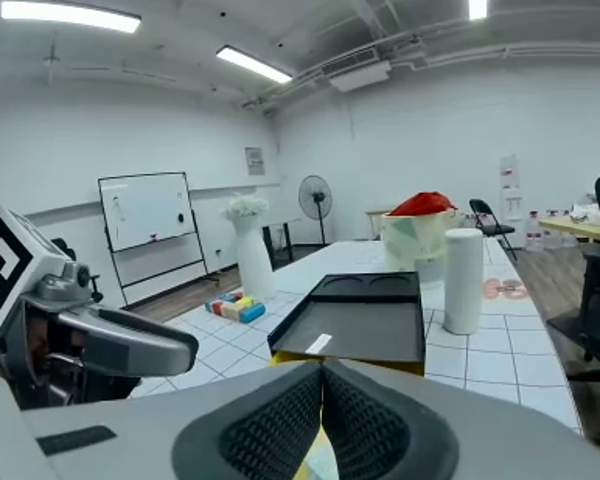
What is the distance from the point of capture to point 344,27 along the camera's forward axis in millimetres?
2633

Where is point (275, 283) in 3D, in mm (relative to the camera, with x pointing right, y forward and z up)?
(-81, 768, -143)

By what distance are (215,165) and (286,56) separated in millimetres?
2144

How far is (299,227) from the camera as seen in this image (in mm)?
4790

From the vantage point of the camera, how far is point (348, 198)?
414.0cm

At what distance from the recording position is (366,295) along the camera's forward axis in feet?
1.284

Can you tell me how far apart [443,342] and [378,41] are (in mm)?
3662

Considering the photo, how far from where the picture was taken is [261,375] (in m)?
0.093

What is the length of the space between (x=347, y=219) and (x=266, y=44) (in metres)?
3.180

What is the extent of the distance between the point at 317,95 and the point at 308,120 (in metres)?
0.524

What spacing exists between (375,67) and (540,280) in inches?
137.02

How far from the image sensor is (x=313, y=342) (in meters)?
0.307

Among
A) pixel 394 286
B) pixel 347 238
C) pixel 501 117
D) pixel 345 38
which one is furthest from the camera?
pixel 347 238

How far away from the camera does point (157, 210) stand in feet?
9.645

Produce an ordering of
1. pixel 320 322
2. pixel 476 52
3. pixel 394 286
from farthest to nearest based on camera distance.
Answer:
pixel 476 52 → pixel 394 286 → pixel 320 322

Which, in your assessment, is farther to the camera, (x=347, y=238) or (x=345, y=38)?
(x=347, y=238)

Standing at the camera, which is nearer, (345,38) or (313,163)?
(345,38)

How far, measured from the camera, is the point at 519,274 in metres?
1.818

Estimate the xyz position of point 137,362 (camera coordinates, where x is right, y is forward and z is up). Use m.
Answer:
(-0.116, 0.139, -0.085)

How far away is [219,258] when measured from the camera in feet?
12.675

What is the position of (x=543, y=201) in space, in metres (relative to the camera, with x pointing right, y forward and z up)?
(3.338, 2.235, 0.563)

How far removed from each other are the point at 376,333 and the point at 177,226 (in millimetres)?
3422
